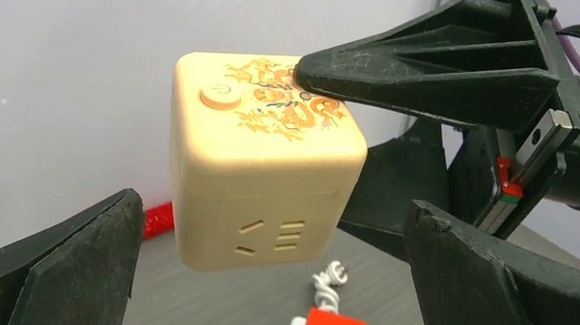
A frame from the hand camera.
Operator: How far would my fingertips travel in a straight line to get to the beige cube socket? In meters, please. Round it.
Robot: 0.03 m
